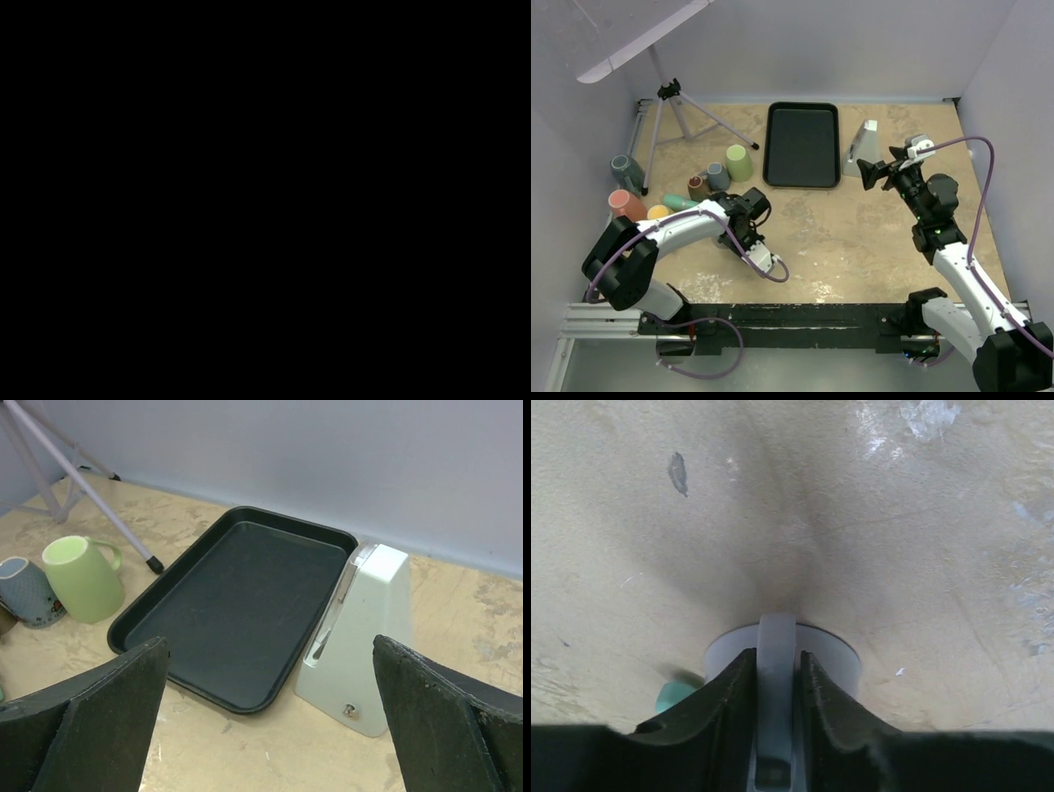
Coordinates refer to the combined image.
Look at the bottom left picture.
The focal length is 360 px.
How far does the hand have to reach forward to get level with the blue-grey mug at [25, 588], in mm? I'd say 242 mm.
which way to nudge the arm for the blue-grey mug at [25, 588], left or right Left!
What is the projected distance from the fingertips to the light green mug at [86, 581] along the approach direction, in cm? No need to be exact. Looks like 25 cm.
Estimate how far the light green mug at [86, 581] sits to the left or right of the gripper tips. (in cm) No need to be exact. Maybe 24 cm to the left.
